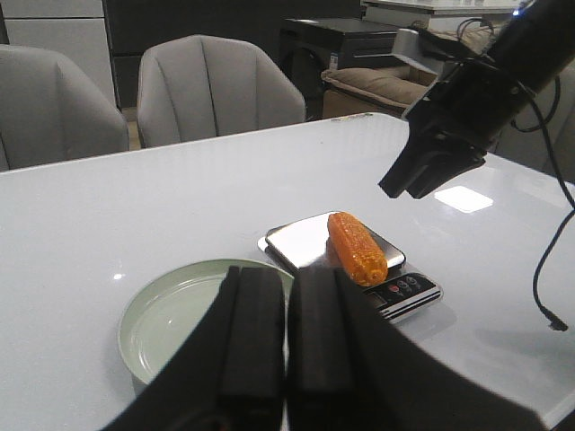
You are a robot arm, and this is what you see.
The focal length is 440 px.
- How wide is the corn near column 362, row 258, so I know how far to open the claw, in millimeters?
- 48 millimeters
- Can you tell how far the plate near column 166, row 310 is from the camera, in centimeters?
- 47.7 centimeters
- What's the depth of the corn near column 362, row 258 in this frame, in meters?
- 0.468 meters
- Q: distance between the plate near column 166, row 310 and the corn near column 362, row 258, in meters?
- 0.218 meters
